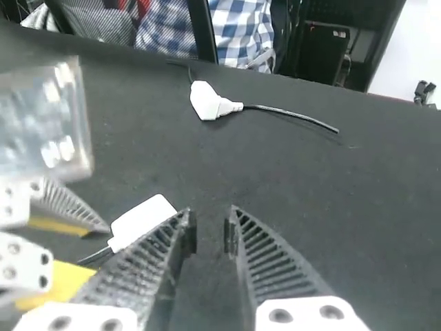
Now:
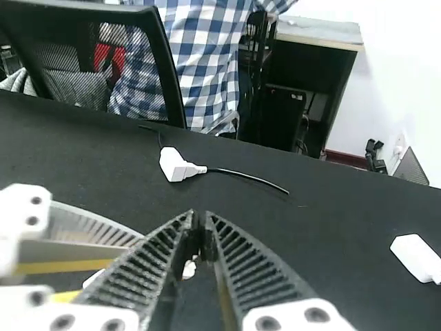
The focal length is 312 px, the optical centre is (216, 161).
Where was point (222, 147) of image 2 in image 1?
[260, 81]
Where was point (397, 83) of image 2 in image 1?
out of view
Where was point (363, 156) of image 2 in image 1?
[411, 100]
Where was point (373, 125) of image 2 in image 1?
[425, 66]
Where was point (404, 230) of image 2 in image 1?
out of view
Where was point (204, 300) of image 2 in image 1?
hidden
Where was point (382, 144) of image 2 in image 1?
[434, 86]
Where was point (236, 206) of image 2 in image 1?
[276, 147]
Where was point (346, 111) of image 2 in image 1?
[395, 49]
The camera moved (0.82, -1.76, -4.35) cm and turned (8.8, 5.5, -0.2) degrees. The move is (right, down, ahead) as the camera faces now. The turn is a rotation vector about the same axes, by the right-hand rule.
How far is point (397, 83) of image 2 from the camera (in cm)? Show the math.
Match in image 1: out of view, so can't triangulate
Depth ≈ 140.9 cm
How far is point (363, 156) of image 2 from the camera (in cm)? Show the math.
Match in image 1: (411, 100)
Lens distortion: small
Without the rotation = (411, 100) rotated by (-8.8, -5.5, 0.2) degrees = (369, 151)
Shift in x = 369 - 363 = 6 px, too small to triangulate
Depth ≈ 166.2 cm
